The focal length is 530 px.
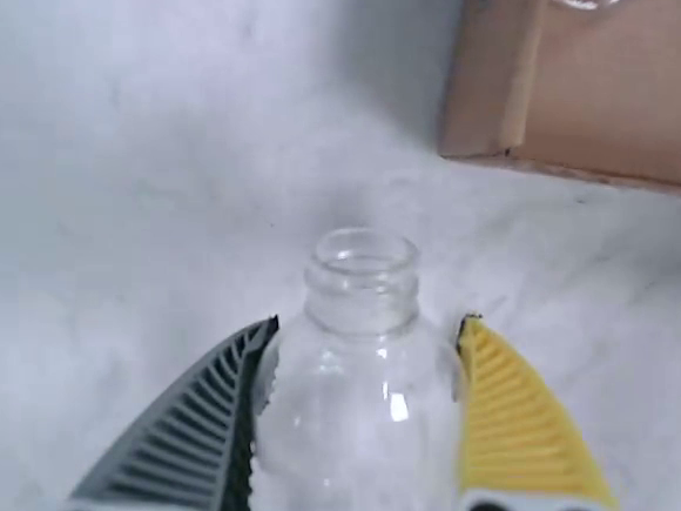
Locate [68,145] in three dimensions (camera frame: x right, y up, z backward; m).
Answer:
(-0.078, 0.032, -0.152)

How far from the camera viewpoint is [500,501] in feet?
0.253

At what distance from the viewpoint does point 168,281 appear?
0.517 feet

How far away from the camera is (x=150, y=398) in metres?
0.162

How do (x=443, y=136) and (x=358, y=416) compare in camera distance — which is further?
(x=443, y=136)

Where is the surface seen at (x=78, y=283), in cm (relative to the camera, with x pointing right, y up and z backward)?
(-7.7, -0.8, -15.7)

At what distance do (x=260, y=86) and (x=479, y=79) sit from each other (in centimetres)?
6.3

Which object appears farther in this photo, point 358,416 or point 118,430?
point 118,430

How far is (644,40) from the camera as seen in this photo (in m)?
0.152

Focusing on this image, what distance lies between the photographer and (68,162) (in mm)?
153

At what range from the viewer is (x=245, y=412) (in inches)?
4.05

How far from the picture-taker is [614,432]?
0.553 feet

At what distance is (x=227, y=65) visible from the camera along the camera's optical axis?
0.150m

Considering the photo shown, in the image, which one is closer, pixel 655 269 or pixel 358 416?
pixel 358 416

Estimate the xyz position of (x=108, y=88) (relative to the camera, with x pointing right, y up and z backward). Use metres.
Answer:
(-0.065, 0.047, -0.150)

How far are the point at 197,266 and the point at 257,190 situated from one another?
0.094ft

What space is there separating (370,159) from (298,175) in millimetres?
21

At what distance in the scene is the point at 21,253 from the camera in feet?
0.510

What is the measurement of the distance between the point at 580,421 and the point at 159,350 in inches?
5.22

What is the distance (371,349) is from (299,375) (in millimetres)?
16

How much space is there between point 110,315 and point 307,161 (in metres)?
0.074
